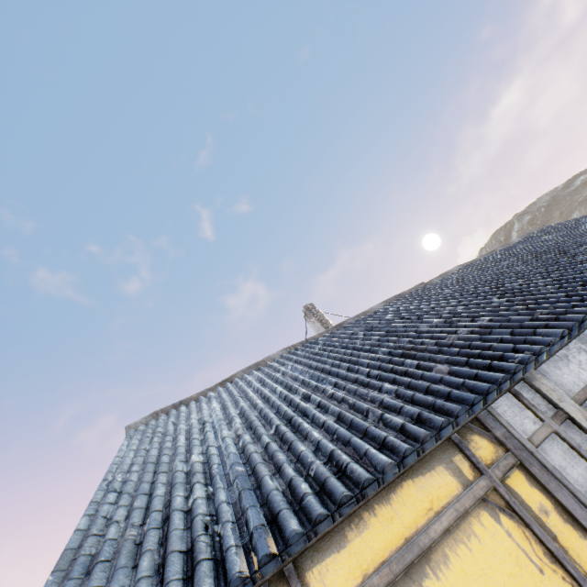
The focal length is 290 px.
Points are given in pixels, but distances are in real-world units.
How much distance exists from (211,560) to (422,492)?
1715 millimetres

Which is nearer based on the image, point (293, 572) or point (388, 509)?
point (293, 572)

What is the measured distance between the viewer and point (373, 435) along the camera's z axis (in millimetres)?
2406

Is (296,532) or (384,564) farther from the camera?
(384,564)

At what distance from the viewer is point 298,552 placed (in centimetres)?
216

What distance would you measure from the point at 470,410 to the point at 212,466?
2426mm

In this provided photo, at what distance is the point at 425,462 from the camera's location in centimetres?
262

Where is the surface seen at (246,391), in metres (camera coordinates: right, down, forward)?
(-0.79, 1.63, 4.91)

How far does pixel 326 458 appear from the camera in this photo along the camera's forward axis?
2.42 metres

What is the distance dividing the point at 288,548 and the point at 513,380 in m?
2.23

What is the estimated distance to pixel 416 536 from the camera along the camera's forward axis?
2244 millimetres

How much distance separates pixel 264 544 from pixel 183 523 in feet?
3.05

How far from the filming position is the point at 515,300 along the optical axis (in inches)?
165

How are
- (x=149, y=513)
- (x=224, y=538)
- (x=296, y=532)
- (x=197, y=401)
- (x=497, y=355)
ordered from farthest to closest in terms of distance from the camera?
1. (x=197, y=401)
2. (x=497, y=355)
3. (x=149, y=513)
4. (x=224, y=538)
5. (x=296, y=532)

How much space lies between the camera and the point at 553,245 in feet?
22.4

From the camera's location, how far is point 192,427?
4234 millimetres

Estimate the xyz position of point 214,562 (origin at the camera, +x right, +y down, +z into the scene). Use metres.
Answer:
(-0.50, 1.68, 1.83)

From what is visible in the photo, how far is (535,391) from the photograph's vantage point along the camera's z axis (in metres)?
3.09

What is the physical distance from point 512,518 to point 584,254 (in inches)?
200

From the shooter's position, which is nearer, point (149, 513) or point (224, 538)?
point (224, 538)

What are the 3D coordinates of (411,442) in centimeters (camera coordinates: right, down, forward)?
(88, 112, 220)

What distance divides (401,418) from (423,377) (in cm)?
68

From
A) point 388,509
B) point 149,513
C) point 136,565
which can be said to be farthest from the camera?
point 149,513
